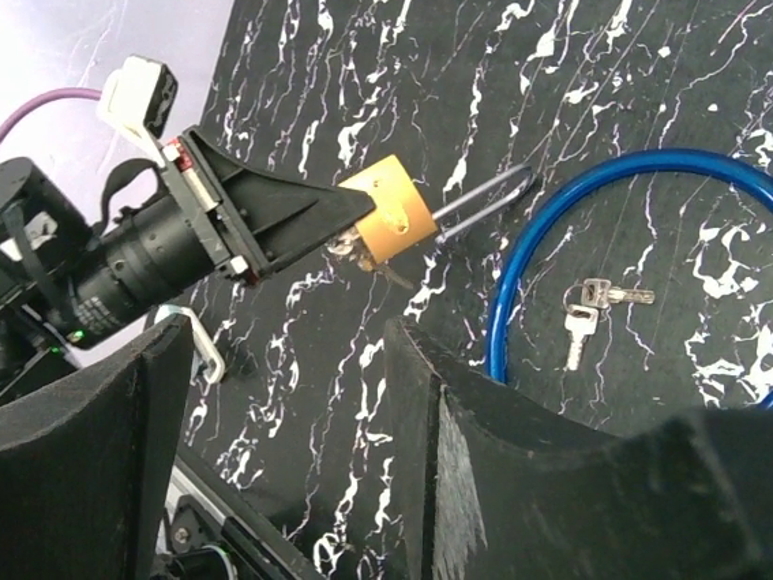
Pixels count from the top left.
i need the depth for the small silver key at [601, 294]
Tell me briefly. 365mm or so.
What's the lateral misalignment of the small silver key at [601, 294] relative to the jaws? Tell me briefly. Should be 187mm right.
